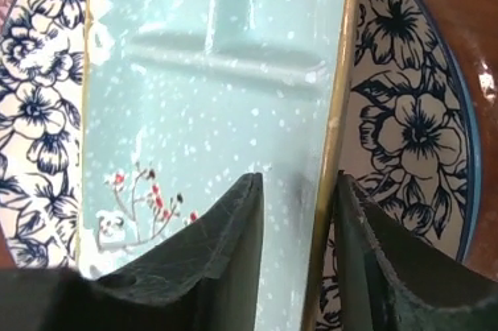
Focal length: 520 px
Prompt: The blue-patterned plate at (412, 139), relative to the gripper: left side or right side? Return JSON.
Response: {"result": "right"}

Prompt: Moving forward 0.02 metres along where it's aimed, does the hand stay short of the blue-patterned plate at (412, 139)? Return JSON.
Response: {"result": true}

